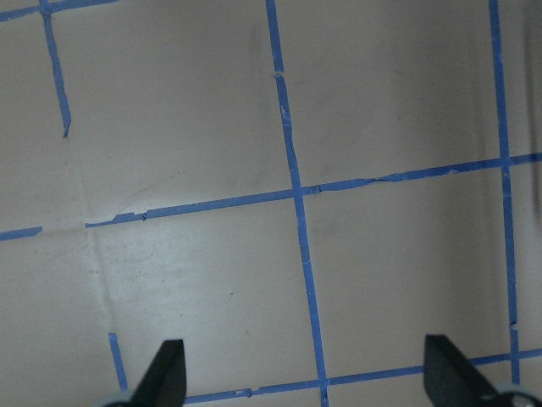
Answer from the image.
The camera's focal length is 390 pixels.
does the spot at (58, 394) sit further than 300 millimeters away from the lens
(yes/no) yes
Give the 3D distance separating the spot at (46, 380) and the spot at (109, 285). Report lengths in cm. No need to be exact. 15 centimeters
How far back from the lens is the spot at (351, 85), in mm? 437 millimeters
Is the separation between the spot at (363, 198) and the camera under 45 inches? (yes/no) yes
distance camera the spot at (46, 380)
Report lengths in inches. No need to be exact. 19 inches
